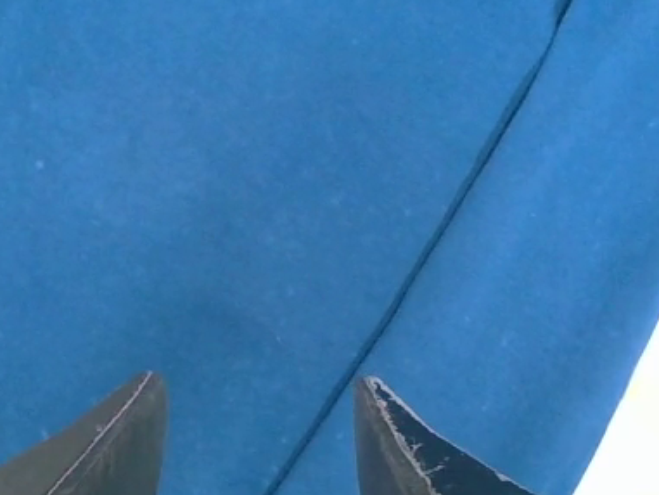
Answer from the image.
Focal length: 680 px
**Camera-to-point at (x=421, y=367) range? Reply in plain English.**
Its depth is about 25.8 cm.

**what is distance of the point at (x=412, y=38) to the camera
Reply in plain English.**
I'd estimate 26.5 cm.

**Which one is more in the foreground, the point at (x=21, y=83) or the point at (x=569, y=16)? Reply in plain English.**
The point at (x=21, y=83) is nearer.

